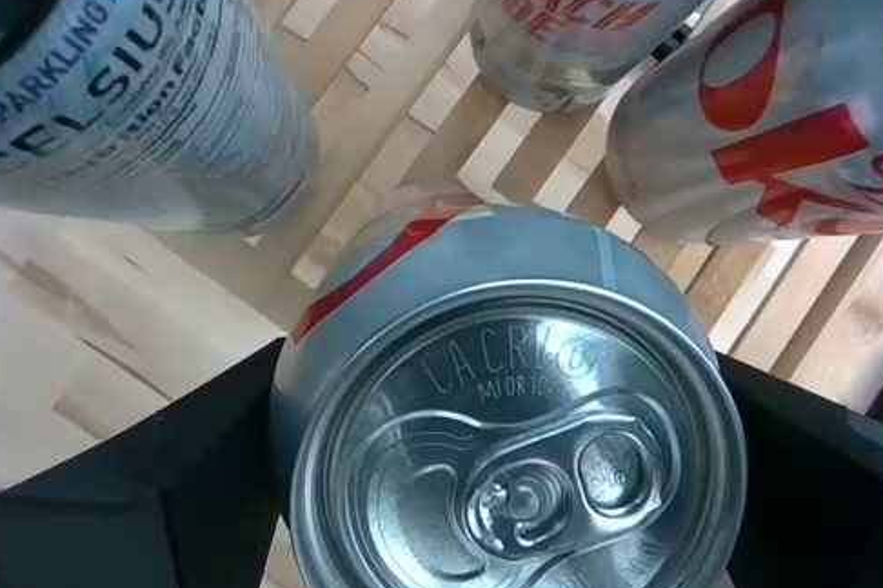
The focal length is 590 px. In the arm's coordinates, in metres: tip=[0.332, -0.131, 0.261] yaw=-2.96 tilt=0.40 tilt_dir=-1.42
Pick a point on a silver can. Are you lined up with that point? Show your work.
Silver can: at (505, 429)
Going straight down, the gripper lands at: (496, 366)
Gap right in the picture ≈ -0.003 m
Gap up in the picture ≈ -0.002 m
Picture right, in the arm's axes = (cos(yaw), sin(yaw)) = (cos(-2.96), sin(-2.96)) = (-0.984, -0.181)
Picture up, in the arm's axes = (-sin(yaw), cos(yaw)) = (0.181, -0.984)
Move = gap right * picture right + gap up * picture up = -0.003 * (-0.984, -0.181) + (-0.002) * (0.181, -0.984) = (0.003, 0.003) m
Target = tip + move = (0.332, -0.131) + (0.003, 0.003) = (0.335, -0.128) m
Distance to move = sqrt(0.003^2 + 0.003^2) = 0.004 m
Lined up (within 0.02 m)? 0.004 < 0.02, so yes
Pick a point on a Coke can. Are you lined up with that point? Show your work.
Coke can: at (825, 120)
Going straight down, the gripper lands at: (496, 366)
Gap right in the picture ≈ 0.058 m
Gap up in the picture ≈ 0.044 m
Picture right, in the arm's axes = (cos(yaw), sin(yaw)) = (cos(-2.96), sin(-2.96)) = (-0.984, -0.181)
Picture up, in the arm's axes = (-sin(yaw), cos(yaw)) = (0.181, -0.984)
Move = gap right * picture right + gap up * picture up = 0.058 * (-0.984, -0.181) + 0.044 * (0.181, -0.984) = (-0.049, -0.054) m
Target = tip + move = (0.332, -0.131) + (-0.049, -0.054) = (0.283, -0.185) m
Distance to move = sqrt((-0.049)^2 + (-0.054)^2) = 0.073 m
Lined up (within 0.02 m)? 0.073 >= 0.02, so no
